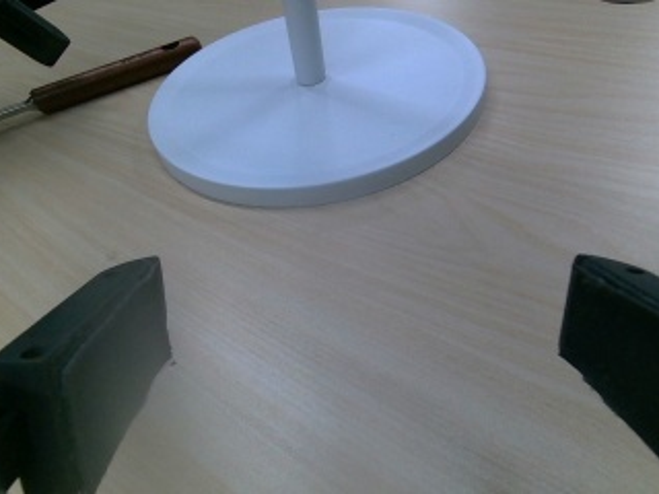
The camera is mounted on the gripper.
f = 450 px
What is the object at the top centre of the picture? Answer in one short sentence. It is a round white base with a white pole rising from it.
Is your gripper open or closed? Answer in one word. Open
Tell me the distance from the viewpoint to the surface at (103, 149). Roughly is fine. It's 28 cm away.
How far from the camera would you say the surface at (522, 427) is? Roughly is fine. 14 cm or so.
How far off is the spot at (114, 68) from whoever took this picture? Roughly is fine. The camera is 32 cm from the spot at (114, 68).
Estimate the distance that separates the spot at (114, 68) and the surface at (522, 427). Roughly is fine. About 34 cm apart.
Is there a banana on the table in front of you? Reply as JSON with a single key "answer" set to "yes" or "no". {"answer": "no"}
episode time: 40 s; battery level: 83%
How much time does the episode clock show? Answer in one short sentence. The episode time is 40 seconds.
